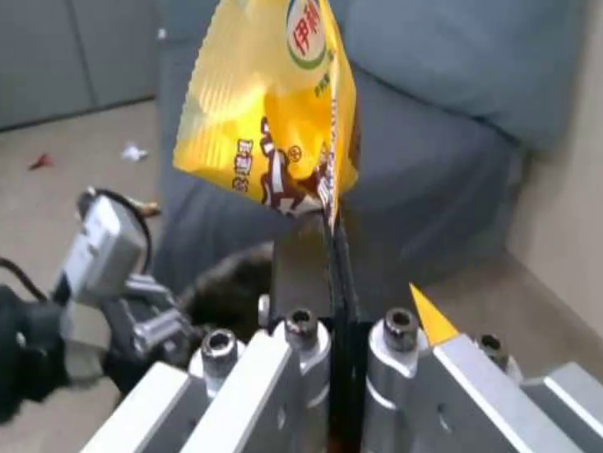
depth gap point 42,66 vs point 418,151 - 1.03 metres
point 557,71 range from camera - 0.75 metres
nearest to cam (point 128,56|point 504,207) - Point 504,207
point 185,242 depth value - 0.70 metres
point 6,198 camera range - 1.45 metres
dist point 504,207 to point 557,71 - 0.27 metres
